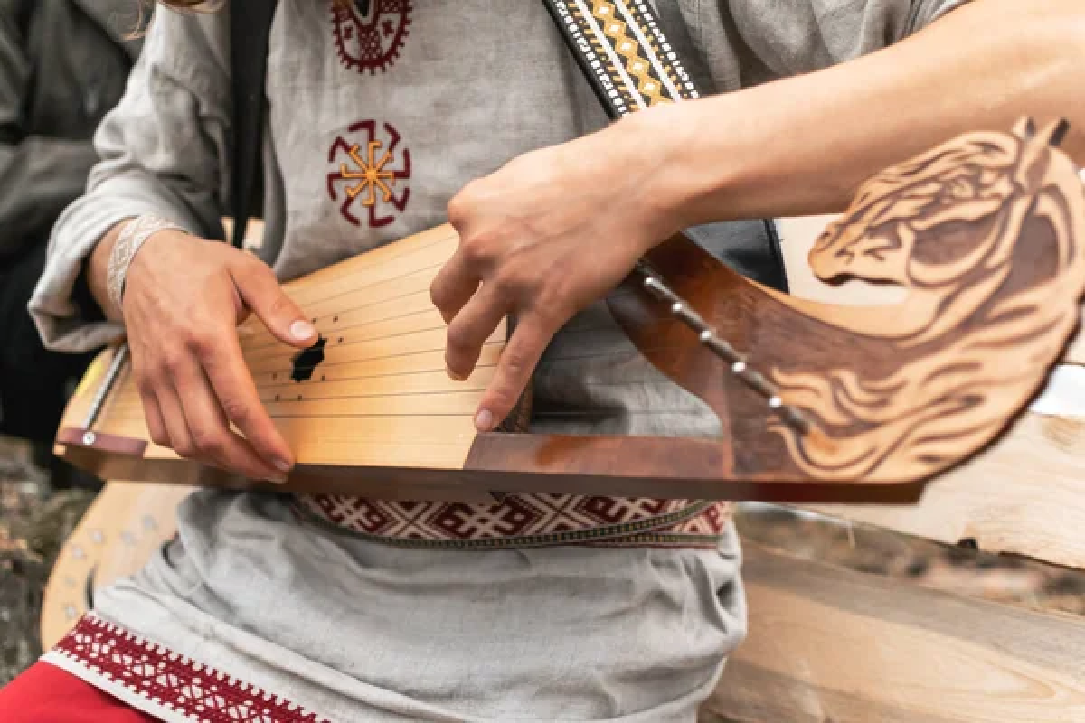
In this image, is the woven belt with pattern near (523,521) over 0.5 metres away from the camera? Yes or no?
Yes.
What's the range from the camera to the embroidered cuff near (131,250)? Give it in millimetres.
1200 millimetres.
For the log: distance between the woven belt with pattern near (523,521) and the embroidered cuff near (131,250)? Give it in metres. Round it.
0.39 metres.
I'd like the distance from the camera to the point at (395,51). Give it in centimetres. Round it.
113 centimetres.
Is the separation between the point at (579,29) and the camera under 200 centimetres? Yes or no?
Yes.
